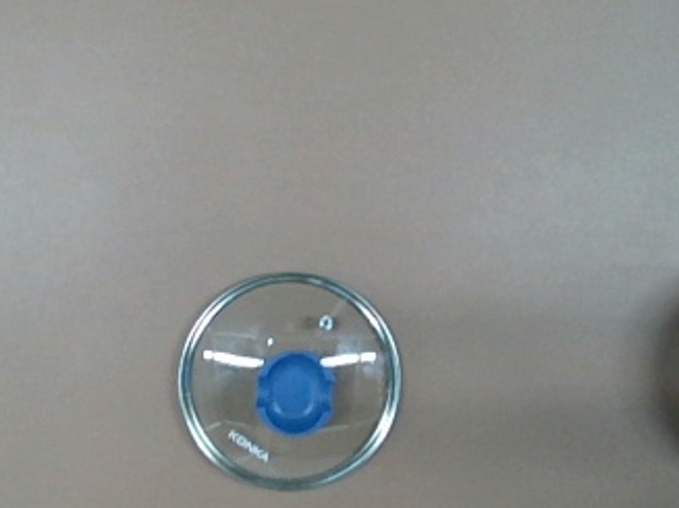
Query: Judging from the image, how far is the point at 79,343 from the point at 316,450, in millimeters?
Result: Close to 203 mm.
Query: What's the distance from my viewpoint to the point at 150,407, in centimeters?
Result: The depth is 60.7 cm.
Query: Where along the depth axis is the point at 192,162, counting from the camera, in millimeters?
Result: It's about 615 mm away.
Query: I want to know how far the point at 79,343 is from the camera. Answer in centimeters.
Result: 59.9 cm, roughly.
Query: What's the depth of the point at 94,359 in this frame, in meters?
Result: Roughly 0.600 m from the viewpoint.
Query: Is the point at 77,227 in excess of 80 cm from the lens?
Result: No.
